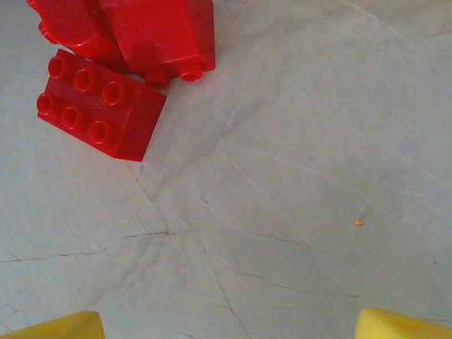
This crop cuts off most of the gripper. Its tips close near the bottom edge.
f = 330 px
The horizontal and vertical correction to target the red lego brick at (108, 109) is 2in left and 2in up.
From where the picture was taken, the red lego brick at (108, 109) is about 5in away.
